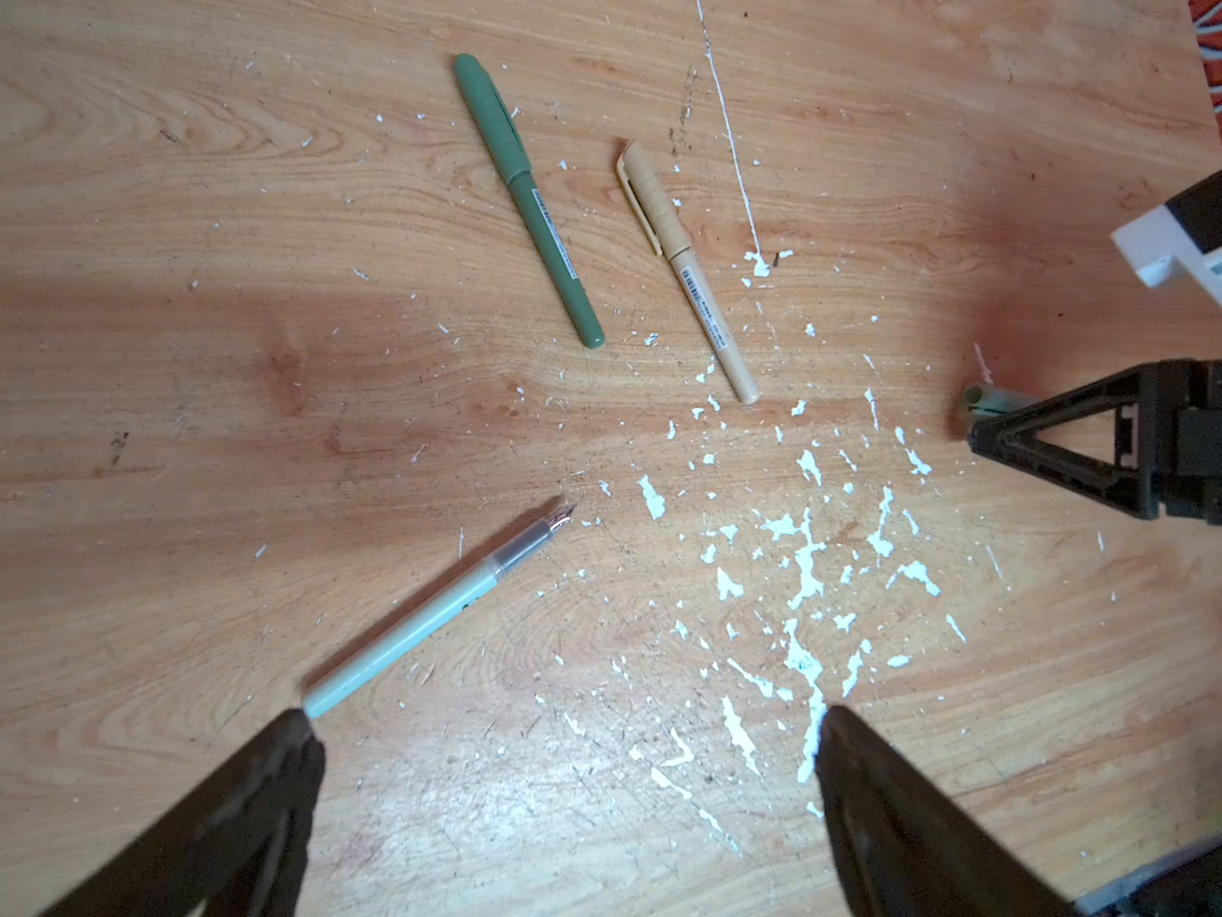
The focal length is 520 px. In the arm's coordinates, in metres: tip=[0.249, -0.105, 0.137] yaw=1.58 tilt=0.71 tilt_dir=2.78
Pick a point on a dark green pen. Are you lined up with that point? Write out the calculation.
Dark green pen: at (489, 112)
Where the gripper would land if it went straight down: (462, 629)
Offset right in the picture ≈ 0.003 m
Offset up in the picture ≈ 0.215 m
Picture right, in the arm's axes = (cos(yaw), sin(yaw)) = (cos(1.58), sin(1.58)) = (-0.009, 1.000)
Picture up, in the arm's axes = (-sin(yaw), cos(yaw)) = (-1.000, -0.009)
Move = offset right × picture right + offset up × picture up = 0.003 × (-0.009, 1.000) + 0.215 × (-1.000, -0.009) = (-0.215, 0.001) m
New position = tip + move = (0.249, -0.105) + (-0.215, 0.001) = (0.034, -0.104) m
Length of the move = √((-0.215)² + 0.001²) = 0.215 m
Lined up (within 0.02 m)? 0.215 ≥ 0.02, so no
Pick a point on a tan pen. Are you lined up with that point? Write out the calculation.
Tan pen: at (652, 205)
Where the gripper would land if it went straight down: (462, 629)
Offset right in the picture ≈ 0.088 m
Offset up in the picture ≈ 0.190 m
Picture right, in the arm's axes = (cos(yaw), sin(yaw)) = (cos(1.58), sin(1.58)) = (-0.009, 1.000)
Picture up, in the arm's axes = (-sin(yaw), cos(yaw)) = (-1.000, -0.009)
Move = offset right × picture right + offset up × picture up = 0.088 × (-0.009, 1.000) + 0.190 × (-1.000, -0.009) = (-0.191, 0.086) m
New position = tip + move = (0.249, -0.105) + (-0.191, 0.086) = (0.058, -0.019) m
Length of the move = √((-0.191)² + 0.086²) = 0.209 m
Lined up (within 0.02 m)? 0.209 ≥ 0.02, so no
